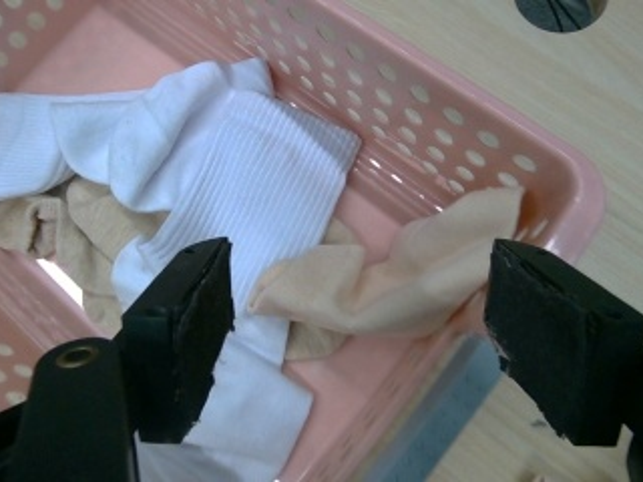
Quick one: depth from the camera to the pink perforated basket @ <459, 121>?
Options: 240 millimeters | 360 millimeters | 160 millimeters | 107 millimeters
160 millimeters
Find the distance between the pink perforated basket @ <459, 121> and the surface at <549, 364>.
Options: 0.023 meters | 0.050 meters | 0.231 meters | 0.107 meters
0.107 meters
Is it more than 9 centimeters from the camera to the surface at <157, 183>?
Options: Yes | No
Yes
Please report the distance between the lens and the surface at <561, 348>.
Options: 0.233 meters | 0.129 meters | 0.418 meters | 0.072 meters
0.072 meters
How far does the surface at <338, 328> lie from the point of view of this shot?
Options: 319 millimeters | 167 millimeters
167 millimeters
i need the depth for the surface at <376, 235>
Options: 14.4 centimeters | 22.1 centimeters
22.1 centimeters
